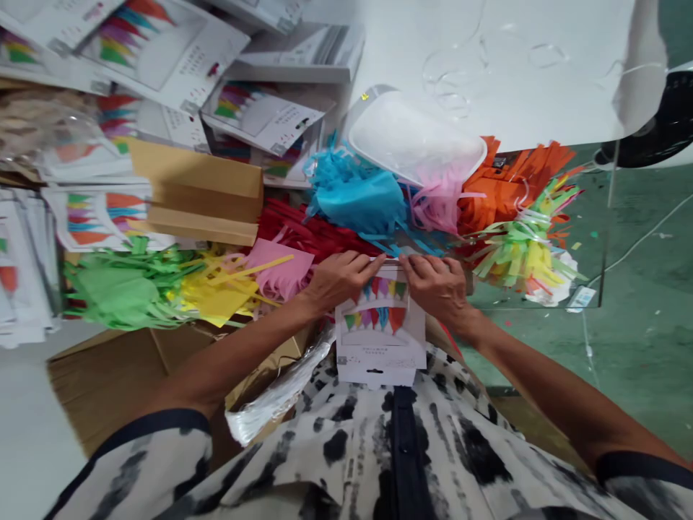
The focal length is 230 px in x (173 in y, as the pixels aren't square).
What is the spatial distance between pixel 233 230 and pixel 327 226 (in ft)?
0.557

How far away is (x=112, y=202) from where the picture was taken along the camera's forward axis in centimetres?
41.3

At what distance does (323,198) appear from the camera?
342 mm

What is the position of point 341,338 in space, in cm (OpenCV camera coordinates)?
(-0.9, 20.3, 44.3)

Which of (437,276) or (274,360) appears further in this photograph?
(274,360)

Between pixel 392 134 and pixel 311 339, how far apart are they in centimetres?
86.9

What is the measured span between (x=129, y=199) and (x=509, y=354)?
67.6 cm

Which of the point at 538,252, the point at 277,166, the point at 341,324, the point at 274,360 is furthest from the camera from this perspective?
the point at 274,360

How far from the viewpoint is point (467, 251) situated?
15.09 inches

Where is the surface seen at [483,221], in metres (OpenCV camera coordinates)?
(0.236, -0.087, 0.378)

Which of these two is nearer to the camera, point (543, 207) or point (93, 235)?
point (543, 207)

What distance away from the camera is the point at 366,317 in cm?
43.3

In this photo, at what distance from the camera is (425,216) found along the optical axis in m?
0.362

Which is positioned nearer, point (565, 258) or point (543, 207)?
point (543, 207)

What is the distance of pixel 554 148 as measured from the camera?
364mm

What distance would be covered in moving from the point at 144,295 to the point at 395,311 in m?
0.463

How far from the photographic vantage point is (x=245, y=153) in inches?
15.07

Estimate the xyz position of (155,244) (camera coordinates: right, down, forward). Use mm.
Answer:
(-349, -37, 434)

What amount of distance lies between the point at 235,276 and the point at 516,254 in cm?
45.6

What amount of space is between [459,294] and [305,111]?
1.419 ft

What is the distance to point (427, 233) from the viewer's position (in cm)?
40.1

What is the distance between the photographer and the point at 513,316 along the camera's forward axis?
4.269 feet

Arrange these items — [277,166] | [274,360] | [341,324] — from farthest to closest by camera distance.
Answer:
[274,360] → [341,324] → [277,166]
